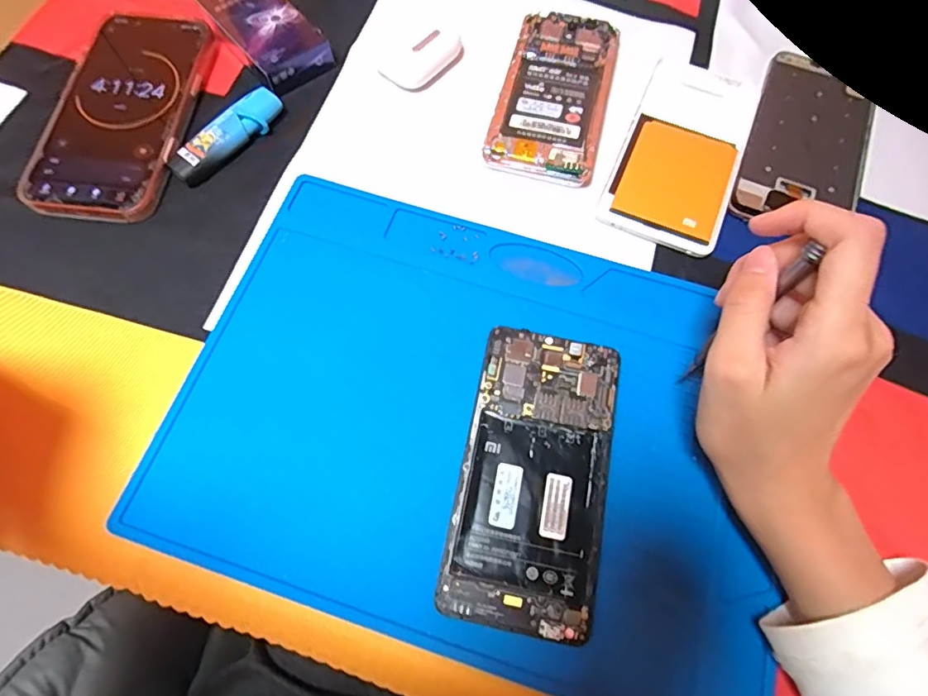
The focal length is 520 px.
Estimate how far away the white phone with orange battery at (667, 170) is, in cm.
34.7
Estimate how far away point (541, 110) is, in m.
0.348
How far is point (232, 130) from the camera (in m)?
0.331
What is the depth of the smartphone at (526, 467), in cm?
26.3
